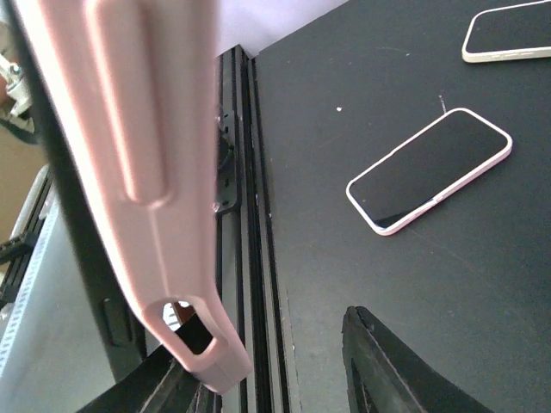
[request] Compute the depth of the spot at pixel <490, 167> in camera coordinates.
[reply] Approximately 31.4 cm
[request] Compute the depth of the spot at pixel <296, 88> in camera coordinates.
[reply] Approximately 52.6 cm
[request] Compute the depth of the spot at pixel <535, 109> in camera coordinates.
[reply] Approximately 32.2 cm
[request] Compute the depth of the pale-rimmed phone at <508, 34> in camera coordinates.
[reply] Approximately 37.2 cm
[request] Compute the depth of the spot at pixel <514, 299> in camera coordinates.
[reply] Approximately 25.7 cm
[request] Compute the depth of the spot at pixel <330, 89> in camera coordinates.
[reply] Approximately 48.7 cm
